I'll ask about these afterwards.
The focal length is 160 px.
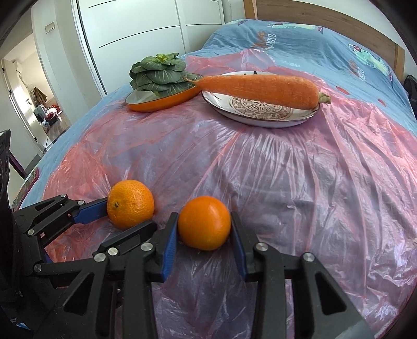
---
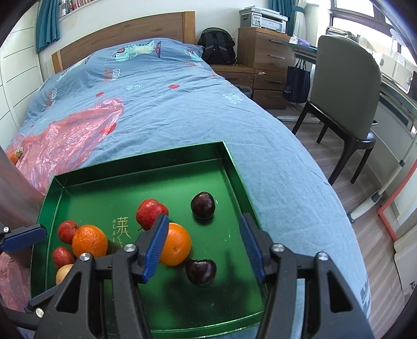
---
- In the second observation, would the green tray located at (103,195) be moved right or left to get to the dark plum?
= right
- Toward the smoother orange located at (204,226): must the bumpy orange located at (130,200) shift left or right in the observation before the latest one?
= right
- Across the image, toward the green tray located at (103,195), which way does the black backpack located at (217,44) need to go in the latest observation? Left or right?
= left
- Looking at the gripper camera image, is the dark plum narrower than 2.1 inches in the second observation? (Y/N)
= Y
